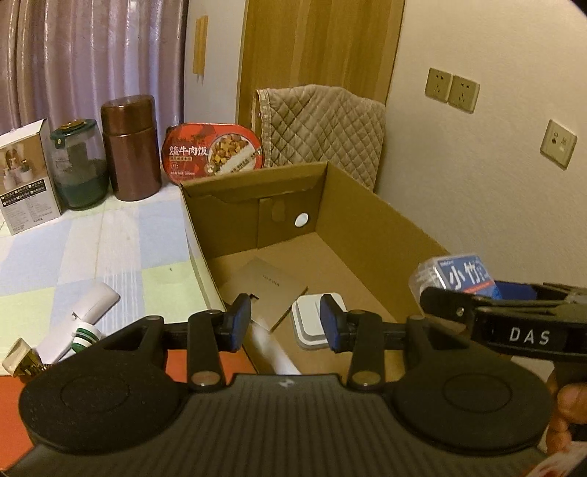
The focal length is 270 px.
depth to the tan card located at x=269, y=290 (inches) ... 13.4
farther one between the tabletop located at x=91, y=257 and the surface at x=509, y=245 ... surface at x=509, y=245
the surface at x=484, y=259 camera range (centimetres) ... 62.6
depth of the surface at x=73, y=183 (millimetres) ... 394
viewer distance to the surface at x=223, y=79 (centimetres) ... 63.0
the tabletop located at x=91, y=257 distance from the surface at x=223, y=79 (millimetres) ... 544
